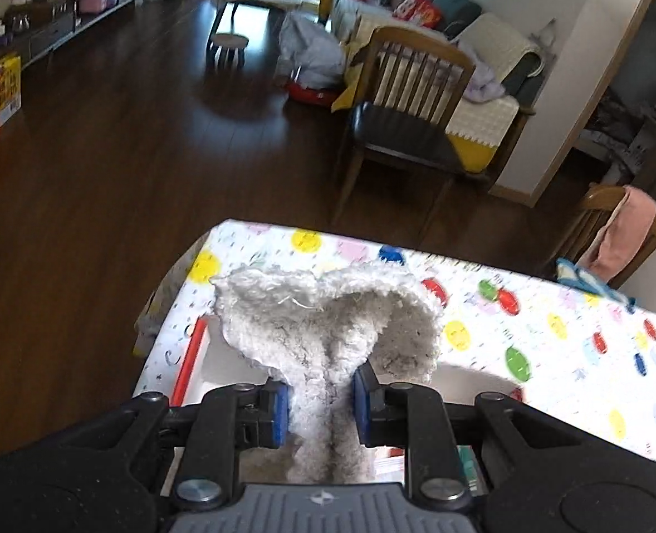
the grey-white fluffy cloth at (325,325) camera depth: 0.4 ft
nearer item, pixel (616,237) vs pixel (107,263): pixel (616,237)
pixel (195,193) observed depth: 5.2 ft
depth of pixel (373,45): 4.8 ft
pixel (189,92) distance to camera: 7.1 ft
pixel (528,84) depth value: 5.7 ft
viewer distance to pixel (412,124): 5.2 ft
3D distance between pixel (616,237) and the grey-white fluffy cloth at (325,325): 4.1 ft
